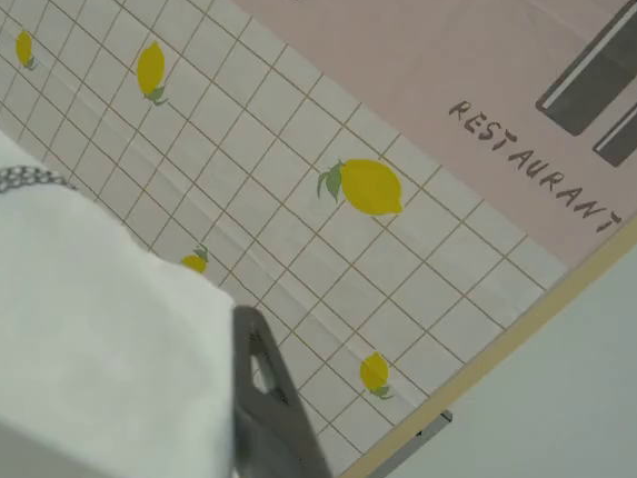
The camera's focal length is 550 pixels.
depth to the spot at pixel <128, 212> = 656 mm
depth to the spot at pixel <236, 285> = 627 mm
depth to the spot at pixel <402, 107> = 561 mm
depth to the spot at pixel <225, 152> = 614 mm
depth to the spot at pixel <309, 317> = 611 mm
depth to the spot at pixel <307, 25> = 574 mm
